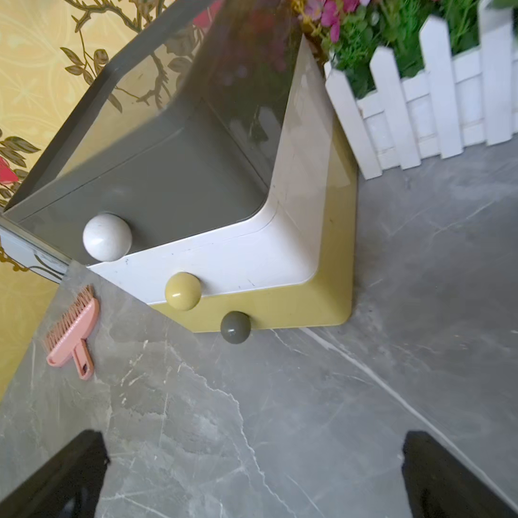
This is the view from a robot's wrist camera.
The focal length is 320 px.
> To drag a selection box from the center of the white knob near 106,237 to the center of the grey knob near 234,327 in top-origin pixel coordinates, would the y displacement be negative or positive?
positive
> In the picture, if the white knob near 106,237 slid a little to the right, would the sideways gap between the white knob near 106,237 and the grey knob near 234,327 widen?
no
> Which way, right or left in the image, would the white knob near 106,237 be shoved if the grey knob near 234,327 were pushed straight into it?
left
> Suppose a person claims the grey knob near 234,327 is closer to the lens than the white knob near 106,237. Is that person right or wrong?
wrong
